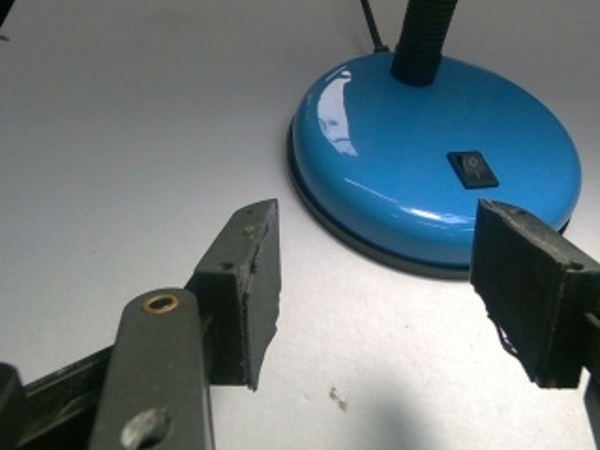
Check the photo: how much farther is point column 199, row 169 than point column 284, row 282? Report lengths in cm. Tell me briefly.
Just about 3.7 cm.

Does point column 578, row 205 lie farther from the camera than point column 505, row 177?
Yes.

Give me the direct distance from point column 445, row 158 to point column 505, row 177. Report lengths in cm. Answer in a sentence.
The distance is about 2.6 cm.

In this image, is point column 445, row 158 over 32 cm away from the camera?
No.

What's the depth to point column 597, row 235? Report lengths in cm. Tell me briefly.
17.6 cm or so.

